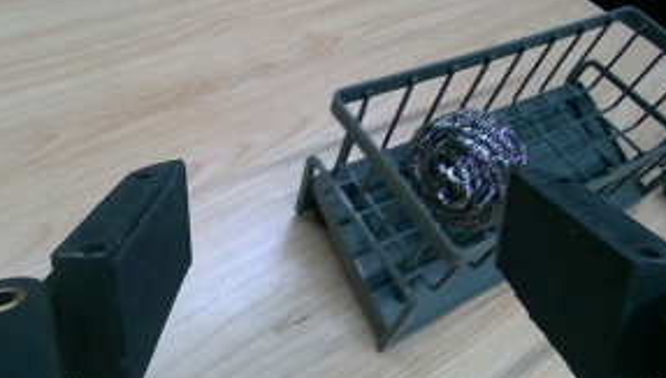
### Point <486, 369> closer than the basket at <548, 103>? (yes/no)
Yes.

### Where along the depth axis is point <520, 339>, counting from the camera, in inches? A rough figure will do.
11 in.

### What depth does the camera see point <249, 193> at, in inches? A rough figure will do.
12 in.

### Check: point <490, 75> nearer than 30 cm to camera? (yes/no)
No.

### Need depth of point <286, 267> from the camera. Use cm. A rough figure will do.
28 cm.

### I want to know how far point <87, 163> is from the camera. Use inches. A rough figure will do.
12 in.

